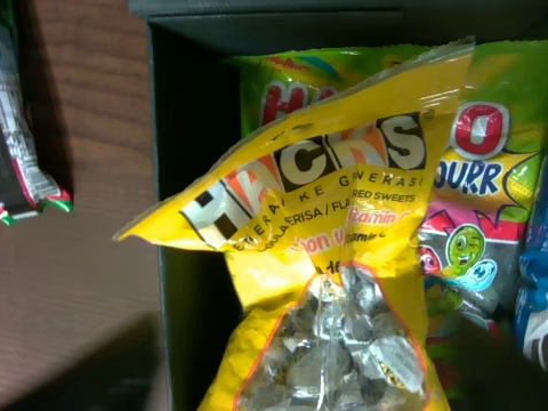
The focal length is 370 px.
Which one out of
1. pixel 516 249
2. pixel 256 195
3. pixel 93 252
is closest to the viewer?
pixel 256 195

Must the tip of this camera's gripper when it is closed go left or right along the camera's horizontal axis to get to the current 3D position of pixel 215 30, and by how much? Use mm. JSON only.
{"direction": "left", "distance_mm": 26}

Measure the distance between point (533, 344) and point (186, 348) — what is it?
0.144 metres

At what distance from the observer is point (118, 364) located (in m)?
0.082

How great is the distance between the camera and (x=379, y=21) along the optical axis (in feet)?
0.369

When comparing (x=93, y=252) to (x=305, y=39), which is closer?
(x=305, y=39)

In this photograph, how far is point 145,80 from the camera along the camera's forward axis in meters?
0.207

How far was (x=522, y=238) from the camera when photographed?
0.150 meters

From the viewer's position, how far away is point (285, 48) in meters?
0.152

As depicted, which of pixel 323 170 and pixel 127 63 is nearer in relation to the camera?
pixel 323 170

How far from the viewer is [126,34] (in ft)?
0.671

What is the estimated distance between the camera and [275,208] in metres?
0.121

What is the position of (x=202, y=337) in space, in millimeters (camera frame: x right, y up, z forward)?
(-31, -57, 163)

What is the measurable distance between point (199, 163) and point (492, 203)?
0.123 meters

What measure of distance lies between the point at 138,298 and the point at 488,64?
223 millimetres

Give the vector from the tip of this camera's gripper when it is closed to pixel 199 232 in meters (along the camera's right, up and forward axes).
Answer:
(-0.030, 0.026, 0.025)

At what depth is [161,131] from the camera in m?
0.126

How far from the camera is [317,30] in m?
0.124

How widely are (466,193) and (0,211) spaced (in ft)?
0.809

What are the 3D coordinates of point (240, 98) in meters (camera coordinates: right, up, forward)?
(-0.017, 0.054, 0.187)

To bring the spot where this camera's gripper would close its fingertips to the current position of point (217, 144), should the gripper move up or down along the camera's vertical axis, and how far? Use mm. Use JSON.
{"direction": "up", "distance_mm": 62}

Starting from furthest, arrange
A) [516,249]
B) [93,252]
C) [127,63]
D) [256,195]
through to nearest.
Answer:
1. [93,252]
2. [127,63]
3. [516,249]
4. [256,195]

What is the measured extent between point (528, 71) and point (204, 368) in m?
0.179

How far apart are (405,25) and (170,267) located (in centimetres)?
11.5

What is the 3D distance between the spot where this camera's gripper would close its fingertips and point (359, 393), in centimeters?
4.6

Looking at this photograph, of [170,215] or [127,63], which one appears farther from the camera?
[127,63]

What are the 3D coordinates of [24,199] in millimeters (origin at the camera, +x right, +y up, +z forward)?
(-138, 4, 214)
